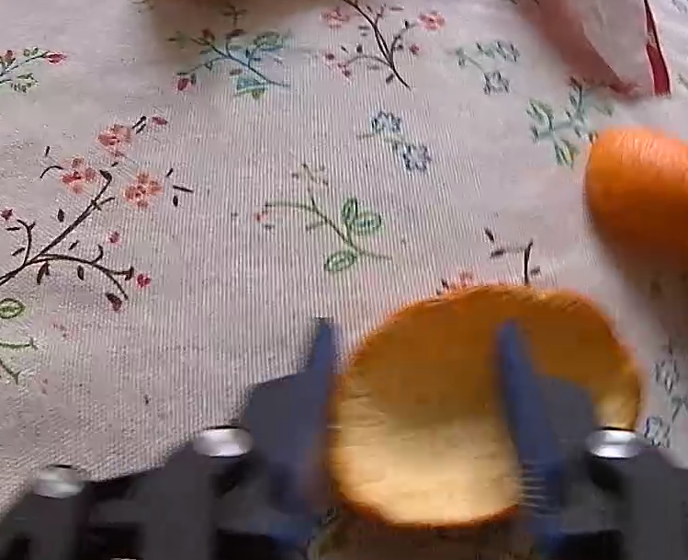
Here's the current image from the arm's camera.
What's the distance between pixel (254, 342) and the cup-shaped orange peel located at (479, 412) in m? Round it. Answer: Straight line: 0.05 metres.
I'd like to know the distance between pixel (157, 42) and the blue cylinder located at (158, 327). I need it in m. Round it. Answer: I'd need a view that shows the blue cylinder, and this one doesn't.
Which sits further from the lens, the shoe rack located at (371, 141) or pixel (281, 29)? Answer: I can't find the shoe rack in this picture.
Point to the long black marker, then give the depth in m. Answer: I don't see any long black marker in this image.
